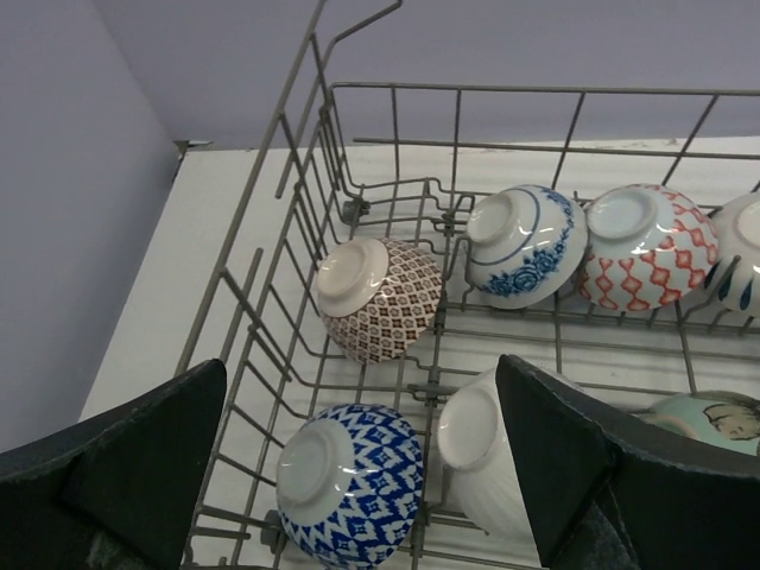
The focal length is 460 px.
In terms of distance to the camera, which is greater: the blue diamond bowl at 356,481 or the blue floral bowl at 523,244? blue floral bowl
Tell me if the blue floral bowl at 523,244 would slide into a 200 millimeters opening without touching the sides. Yes
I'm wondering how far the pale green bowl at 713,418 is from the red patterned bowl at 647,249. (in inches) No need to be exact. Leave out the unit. 5
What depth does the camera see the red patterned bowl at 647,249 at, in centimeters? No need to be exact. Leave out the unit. 36
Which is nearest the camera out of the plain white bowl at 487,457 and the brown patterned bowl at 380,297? plain white bowl
